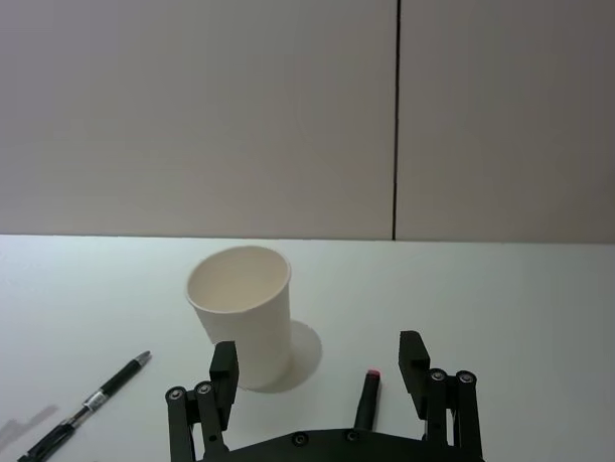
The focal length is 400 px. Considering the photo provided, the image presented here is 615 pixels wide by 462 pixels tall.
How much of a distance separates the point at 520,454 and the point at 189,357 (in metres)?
0.317

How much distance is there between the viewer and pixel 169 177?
1.828ft

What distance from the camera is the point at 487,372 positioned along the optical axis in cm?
37.1

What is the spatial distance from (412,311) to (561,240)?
0.760 ft

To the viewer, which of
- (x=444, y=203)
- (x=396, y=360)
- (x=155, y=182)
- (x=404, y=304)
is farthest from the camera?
(x=155, y=182)

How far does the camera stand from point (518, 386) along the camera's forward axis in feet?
1.171

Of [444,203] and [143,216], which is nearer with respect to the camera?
[444,203]

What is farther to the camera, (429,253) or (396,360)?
(429,253)

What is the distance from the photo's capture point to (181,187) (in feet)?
1.848

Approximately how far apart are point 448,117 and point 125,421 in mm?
454

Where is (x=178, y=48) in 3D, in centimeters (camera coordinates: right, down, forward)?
(-14.8, -21.0, 45.5)

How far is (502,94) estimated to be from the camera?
41.8 centimetres

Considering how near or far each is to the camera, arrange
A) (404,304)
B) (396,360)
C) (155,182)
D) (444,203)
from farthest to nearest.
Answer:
1. (155,182)
2. (444,203)
3. (404,304)
4. (396,360)

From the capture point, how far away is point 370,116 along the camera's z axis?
459mm

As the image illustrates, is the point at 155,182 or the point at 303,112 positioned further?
the point at 155,182

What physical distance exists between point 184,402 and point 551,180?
0.474 meters

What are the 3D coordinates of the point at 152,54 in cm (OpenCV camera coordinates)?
(-18.2, -20.7, 46.5)

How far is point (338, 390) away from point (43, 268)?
0.466 meters

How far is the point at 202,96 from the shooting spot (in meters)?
0.482

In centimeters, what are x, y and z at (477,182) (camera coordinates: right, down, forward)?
(20.7, -5.9, 47.9)

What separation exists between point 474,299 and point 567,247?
6.40 inches

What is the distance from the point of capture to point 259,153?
512 mm

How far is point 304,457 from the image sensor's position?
106 millimetres
